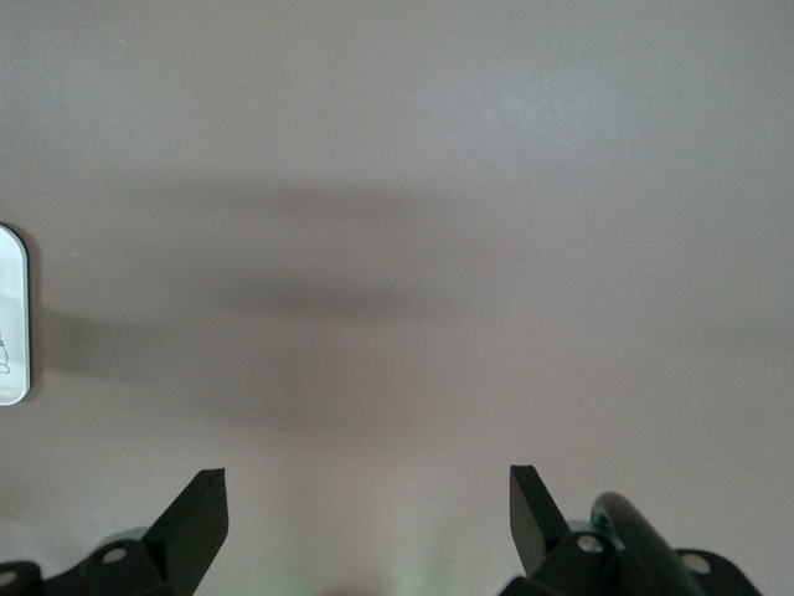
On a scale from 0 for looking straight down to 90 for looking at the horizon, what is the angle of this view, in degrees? 18°.
